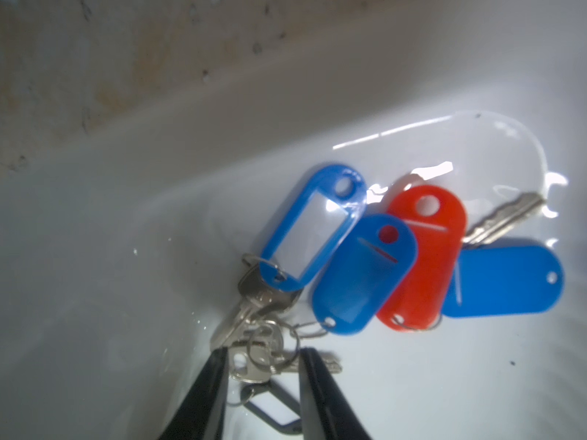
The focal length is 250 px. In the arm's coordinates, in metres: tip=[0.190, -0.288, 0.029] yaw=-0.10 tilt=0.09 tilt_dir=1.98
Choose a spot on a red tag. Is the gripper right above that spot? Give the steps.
Red tag: at (409, 312)
Where the gripper would land: (272, 329)
Error right in the image ≈ 0.049 m
Error up in the image ≈ 0.022 m
Image right, in the arm's axes = (cos(yaw), sin(yaw)) = (cos(-0.10), sin(-0.10)) = (0.995, -0.100)
Image up, in the arm's axes = (-sin(yaw), cos(yaw)) = (0.100, 0.995)
Move = error right × image right + error up × image up = 0.049 × (0.995, -0.100) + 0.022 × (0.100, 0.995) = (0.051, 0.017) m
Goal = tip + move = (0.190, -0.288) + (0.051, 0.017) = (0.241, -0.271) m
Length of the move = √(0.051² + 0.017²) = 0.054 m
Lined up (within 0.02 m)? 0.054 ≥ 0.02, so no
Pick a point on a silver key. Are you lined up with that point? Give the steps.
Silver key: at (512, 213)
Where the gripper would land: (272, 329)
Error right in the image ≈ 0.078 m
Error up in the image ≈ 0.055 m
Image right, in the arm's axes = (cos(yaw), sin(yaw)) = (cos(-0.10), sin(-0.10)) = (0.995, -0.100)
Image up, in the arm's axes = (-sin(yaw), cos(yaw)) = (0.100, 0.995)
Move = error right × image right + error up × image up = 0.078 × (0.995, -0.100) + 0.055 × (0.100, 0.995) = (0.083, 0.047) m
Goal = tip + move = (0.190, -0.288) + (0.083, 0.047) = (0.273, -0.241) m
Length of the move = √(0.083² + 0.047²) = 0.095 m
Lined up (within 0.02 m)? 0.095 ≥ 0.02, so no
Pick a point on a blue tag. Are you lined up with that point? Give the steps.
Blue tag: at (372, 261)
Where the gripper would land: (272, 329)
Error right in the image ≈ 0.033 m
Error up in the image ≈ 0.040 m
Image right, in the arm's axes = (cos(yaw), sin(yaw)) = (cos(-0.10), sin(-0.10)) = (0.995, -0.100)
Image up, in the arm's axes = (-sin(yaw), cos(yaw)) = (0.100, 0.995)
Move = error right × image right + error up × image up = 0.033 × (0.995, -0.100) + 0.040 × (0.100, 0.995) = (0.037, 0.037) m
Goal = tip + move = (0.190, -0.288) + (0.037, 0.037) = (0.227, -0.251) m
Length of the move = √(0.037² + 0.037²) = 0.052 m
Lined up (within 0.02 m)? 0.052 ≥ 0.02, so no
